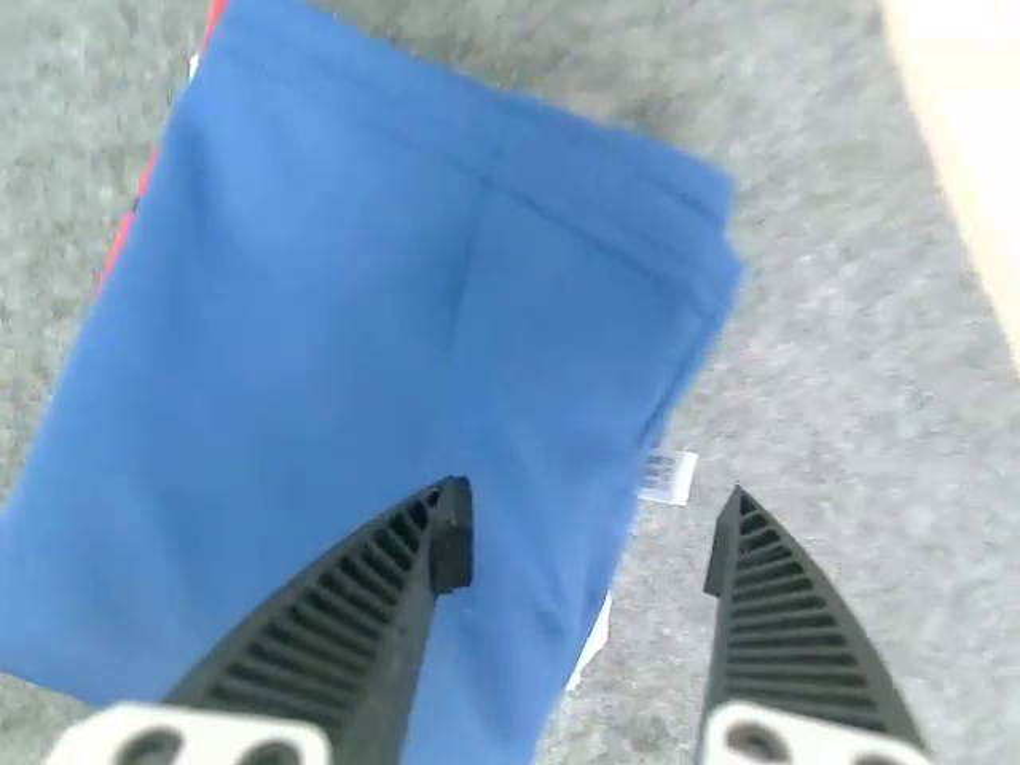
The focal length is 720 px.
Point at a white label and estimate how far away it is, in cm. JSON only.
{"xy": [668, 472], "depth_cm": 18.7}
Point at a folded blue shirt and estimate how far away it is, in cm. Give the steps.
Location: (384, 367)
Opposite edges: (94, 305), (627, 533)
Size in the image = √((627 − 94)² + (533 − 305)²) = 580 px
Physical size ≈ 13.8 cm
Depth = focal length × physical size ÷ size in the image = 720 × 13.8 ÷ 580 = 17.1 cm
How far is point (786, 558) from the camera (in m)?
0.106
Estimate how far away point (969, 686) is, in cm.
28.1
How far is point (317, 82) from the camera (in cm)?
16.6
